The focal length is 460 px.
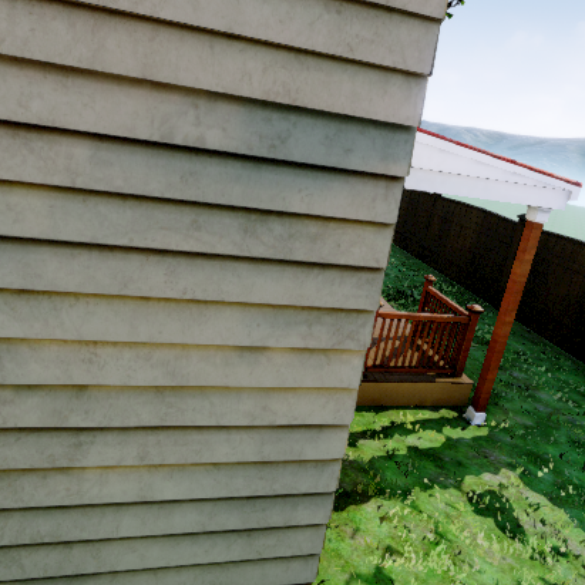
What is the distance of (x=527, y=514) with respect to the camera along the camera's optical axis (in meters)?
4.70

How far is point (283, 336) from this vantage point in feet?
8.25

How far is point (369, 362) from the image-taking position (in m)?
6.37

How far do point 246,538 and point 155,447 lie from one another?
0.92 metres

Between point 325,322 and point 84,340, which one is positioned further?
point 325,322

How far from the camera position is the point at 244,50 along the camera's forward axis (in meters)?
1.93

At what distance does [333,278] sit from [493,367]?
13.7ft

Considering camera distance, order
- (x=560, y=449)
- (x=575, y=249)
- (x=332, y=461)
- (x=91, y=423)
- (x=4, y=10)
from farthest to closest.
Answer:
1. (x=575, y=249)
2. (x=560, y=449)
3. (x=332, y=461)
4. (x=91, y=423)
5. (x=4, y=10)

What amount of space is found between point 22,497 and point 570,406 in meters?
7.08

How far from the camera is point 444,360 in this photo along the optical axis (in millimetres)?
6244

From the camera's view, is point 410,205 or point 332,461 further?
point 410,205

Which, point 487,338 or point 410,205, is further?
point 410,205

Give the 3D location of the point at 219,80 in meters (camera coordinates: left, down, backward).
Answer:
(0.32, -0.95, -1.94)

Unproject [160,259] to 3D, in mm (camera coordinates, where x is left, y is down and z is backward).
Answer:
(645, -167, -2198)

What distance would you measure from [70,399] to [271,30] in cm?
204

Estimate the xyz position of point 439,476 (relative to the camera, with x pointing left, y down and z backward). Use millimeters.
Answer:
(-1541, 1906, -5034)

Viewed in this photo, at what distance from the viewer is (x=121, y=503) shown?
2684mm

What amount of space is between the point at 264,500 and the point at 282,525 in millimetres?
245

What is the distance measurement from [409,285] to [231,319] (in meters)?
9.41

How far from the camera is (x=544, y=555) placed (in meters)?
4.27

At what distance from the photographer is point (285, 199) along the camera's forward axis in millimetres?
2221

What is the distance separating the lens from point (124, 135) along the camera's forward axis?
194 cm

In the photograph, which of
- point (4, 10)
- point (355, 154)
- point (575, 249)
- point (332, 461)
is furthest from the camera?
point (575, 249)
